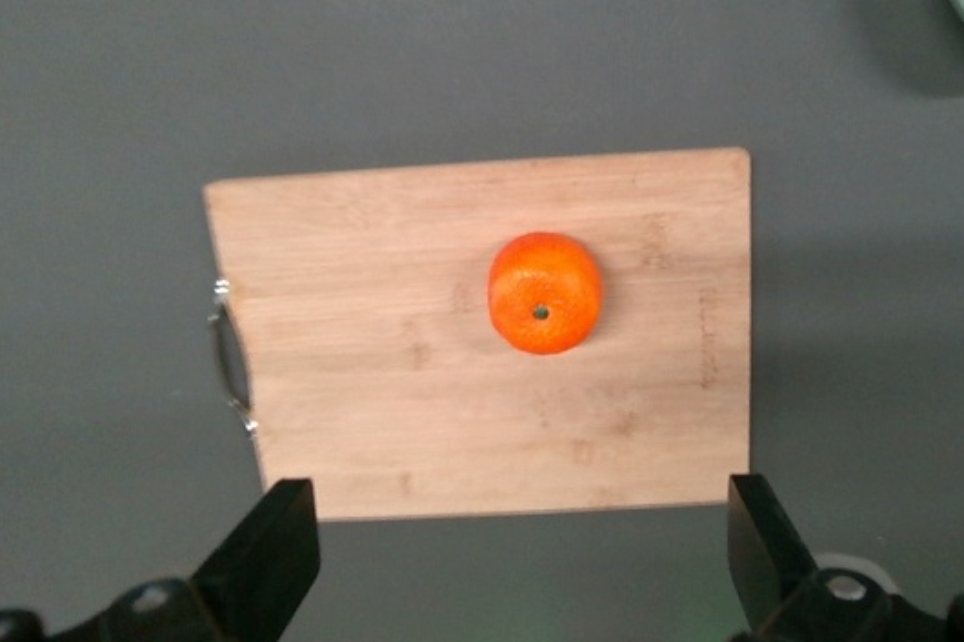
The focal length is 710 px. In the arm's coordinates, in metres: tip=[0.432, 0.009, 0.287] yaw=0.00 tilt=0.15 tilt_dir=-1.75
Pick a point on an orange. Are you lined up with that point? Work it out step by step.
Orange: at (546, 291)
Spot straight below the gripper: (561, 269)
Offset right in the image ≈ -0.008 m
Offset up in the image ≈ -0.012 m
Image right, in the arm's axes = (cos(yaw), sin(yaw)) = (cos(0.00), sin(0.00)) = (1.000, 0.000)
Image up, in the arm's axes = (-sin(yaw), cos(yaw)) = (0.000, 1.000)
Move = offset right · image right + offset up · image up = -0.008 · (1.000, 0.000) + (-0.012) · (0.000, 1.000) = (-0.008, -0.012) m
Goal = tip + move = (0.432, 0.009) + (-0.008, -0.012) = (0.424, -0.003) m
Length of the move = √((-0.008)² + (-0.012)²) = 0.014 m
Lined up (within 0.02 m)? 0.014 < 0.02, so yes
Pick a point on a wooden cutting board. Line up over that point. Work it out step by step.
Wooden cutting board: at (391, 397)
Spot straight below the gripper: (561, 269)
Offset right in the image ≈ -0.116 m
Offset up in the image ≈ -0.098 m
Image right, in the arm's axes = (cos(yaw), sin(yaw)) = (cos(0.00), sin(0.00)) = (1.000, 0.000)
Image up, in the arm's axes = (-sin(yaw), cos(yaw)) = (0.000, 1.000)
Move = offset right · image right + offset up · image up = -0.116 · (1.000, 0.000) + (-0.098) · (0.000, 1.000) = (-0.116, -0.098) m
Goal = tip + move = (0.432, 0.009) + (-0.116, -0.098) = (0.316, -0.089) m
Length of the move = √((-0.116)² + (-0.098)²) = 0.152 m
Lined up already (within 0.02 m)? 0.152 ≥ 0.02, so no
